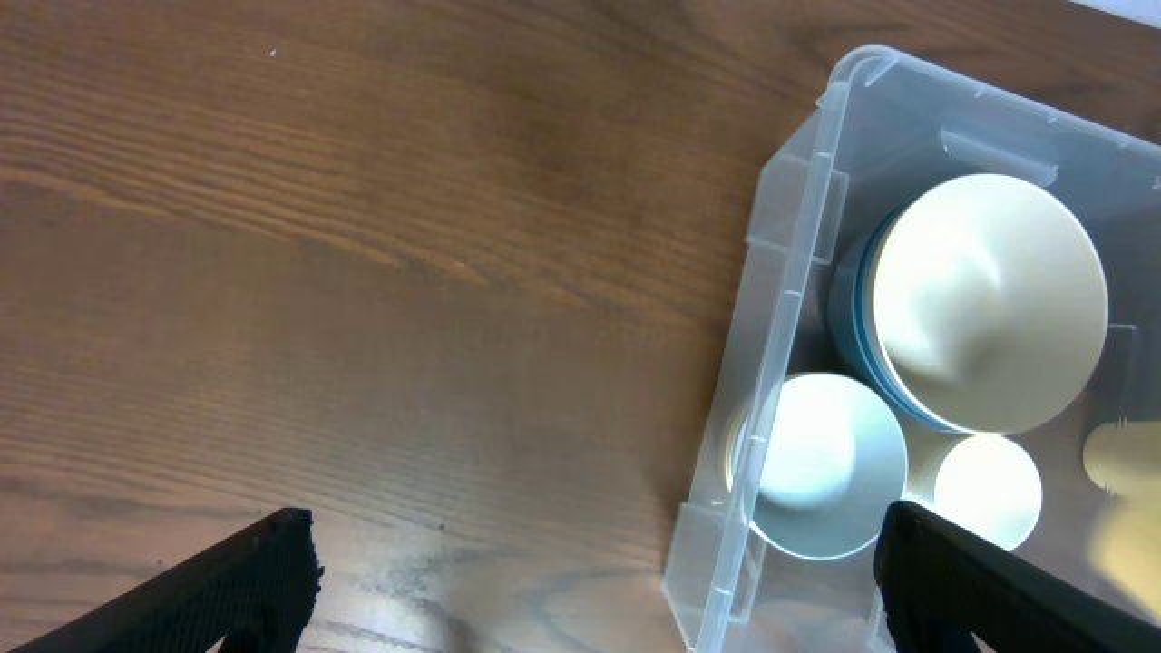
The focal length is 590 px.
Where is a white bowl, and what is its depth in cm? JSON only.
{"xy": [985, 274], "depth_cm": 41.6}
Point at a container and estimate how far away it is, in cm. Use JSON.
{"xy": [913, 126], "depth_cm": 38.8}
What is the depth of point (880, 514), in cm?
39.1
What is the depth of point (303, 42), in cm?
41.7
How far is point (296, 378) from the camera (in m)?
0.403
